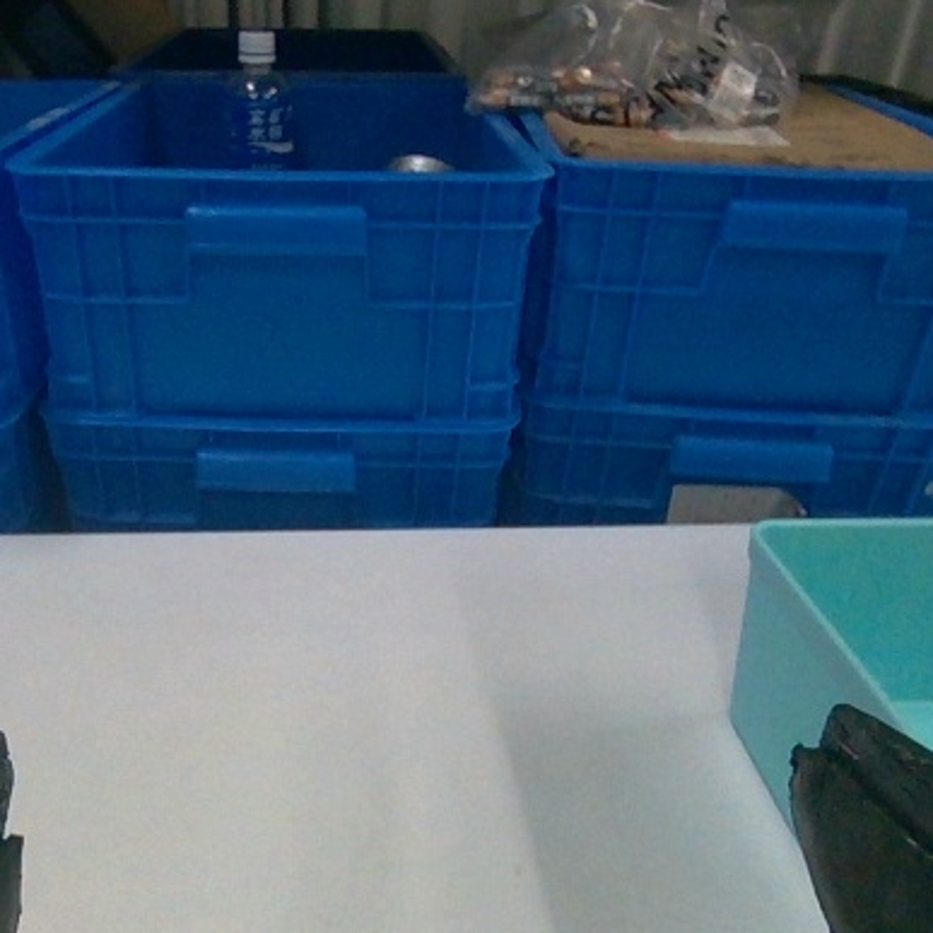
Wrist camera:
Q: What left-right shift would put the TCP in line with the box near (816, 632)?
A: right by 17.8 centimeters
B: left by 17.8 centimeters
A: A: right by 17.8 centimeters
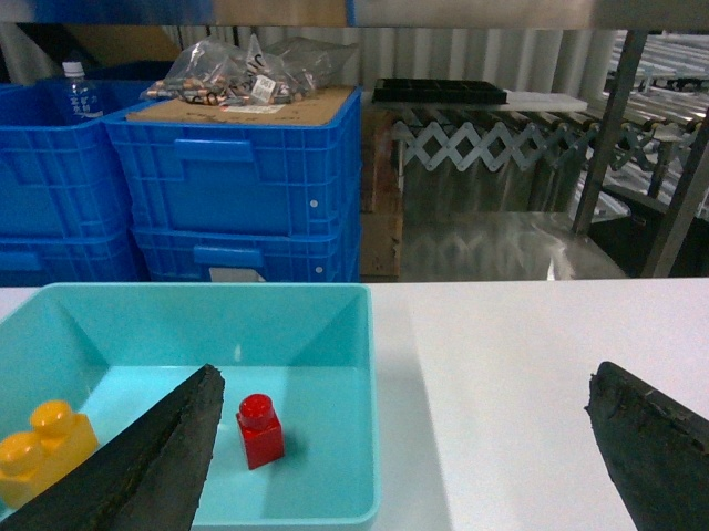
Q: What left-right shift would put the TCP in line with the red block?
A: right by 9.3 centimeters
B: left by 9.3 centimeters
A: B: left by 9.3 centimeters
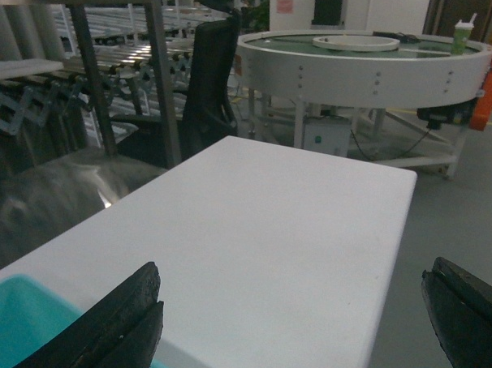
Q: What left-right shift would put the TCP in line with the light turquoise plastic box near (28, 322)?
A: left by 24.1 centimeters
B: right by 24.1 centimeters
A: A: left by 24.1 centimeters
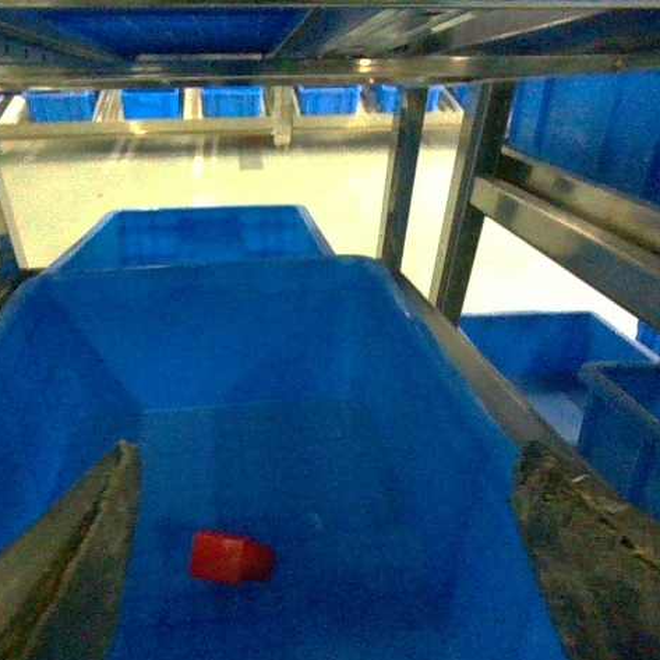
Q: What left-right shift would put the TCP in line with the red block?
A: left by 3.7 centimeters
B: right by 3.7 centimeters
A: A: left by 3.7 centimeters
